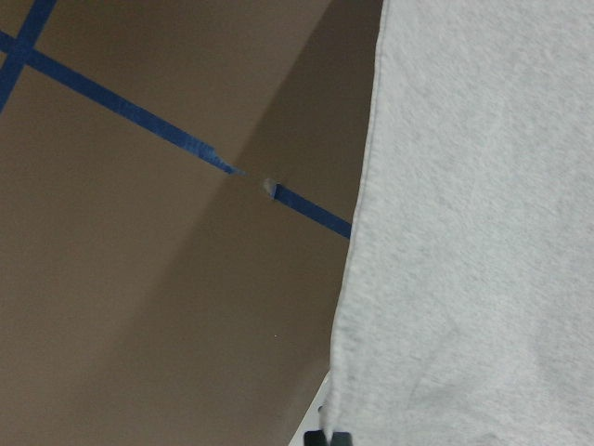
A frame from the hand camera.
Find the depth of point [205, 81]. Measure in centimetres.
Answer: 28.4 centimetres
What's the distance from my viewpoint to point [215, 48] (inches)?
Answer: 11.2 inches
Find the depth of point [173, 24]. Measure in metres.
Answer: 0.273 metres
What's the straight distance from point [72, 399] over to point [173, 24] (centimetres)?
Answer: 25.6 centimetres
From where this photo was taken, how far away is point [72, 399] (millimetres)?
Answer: 292 millimetres
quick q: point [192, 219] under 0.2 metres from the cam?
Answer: nope
